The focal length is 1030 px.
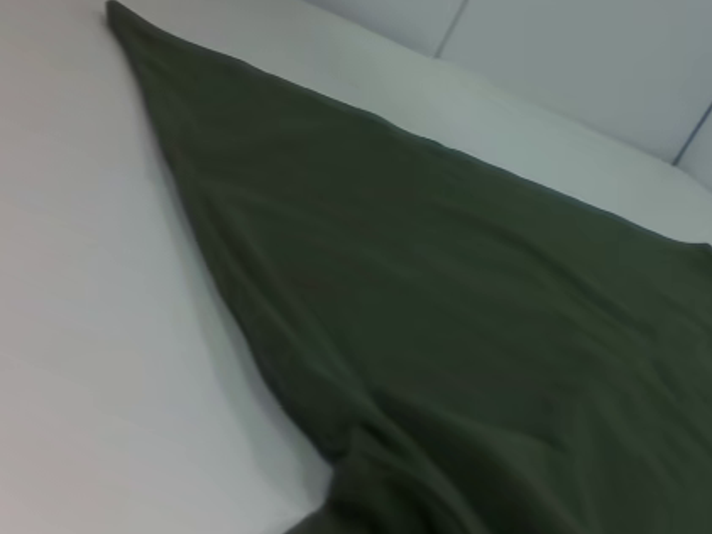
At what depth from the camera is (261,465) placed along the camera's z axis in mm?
282

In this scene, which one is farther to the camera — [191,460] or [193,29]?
[193,29]

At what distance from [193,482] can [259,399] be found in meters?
0.054

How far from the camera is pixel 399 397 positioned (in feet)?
1.065

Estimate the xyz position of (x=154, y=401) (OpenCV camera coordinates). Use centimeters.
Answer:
(-5.5, 3.7, 28.6)

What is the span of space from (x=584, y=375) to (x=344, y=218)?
0.136 meters

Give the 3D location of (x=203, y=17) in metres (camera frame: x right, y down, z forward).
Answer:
(-0.106, -0.176, 0.736)

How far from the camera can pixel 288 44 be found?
79.8 centimetres

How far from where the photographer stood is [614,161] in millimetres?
1080

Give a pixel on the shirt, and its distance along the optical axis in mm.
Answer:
(558,426), 393 mm

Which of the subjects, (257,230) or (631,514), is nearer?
(631,514)

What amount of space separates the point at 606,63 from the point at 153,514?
1.034 m

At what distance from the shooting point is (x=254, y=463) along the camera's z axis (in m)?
0.282

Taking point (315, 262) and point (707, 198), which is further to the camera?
point (707, 198)

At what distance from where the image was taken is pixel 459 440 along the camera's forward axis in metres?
0.309

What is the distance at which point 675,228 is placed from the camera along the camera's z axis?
2.995 ft

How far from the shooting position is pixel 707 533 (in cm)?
37.6

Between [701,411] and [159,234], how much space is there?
0.274 m
